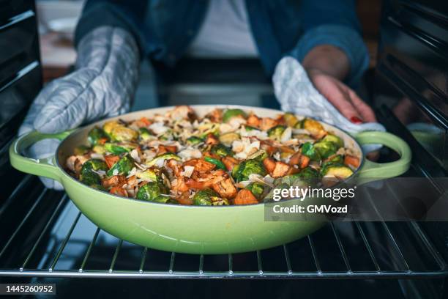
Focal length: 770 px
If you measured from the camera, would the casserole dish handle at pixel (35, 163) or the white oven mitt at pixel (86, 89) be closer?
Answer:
The casserole dish handle, by the look of it.
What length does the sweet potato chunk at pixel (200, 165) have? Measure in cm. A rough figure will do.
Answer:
About 3 cm.
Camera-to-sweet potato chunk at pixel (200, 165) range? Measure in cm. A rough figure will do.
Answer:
It's roughly 73 cm from the lens.
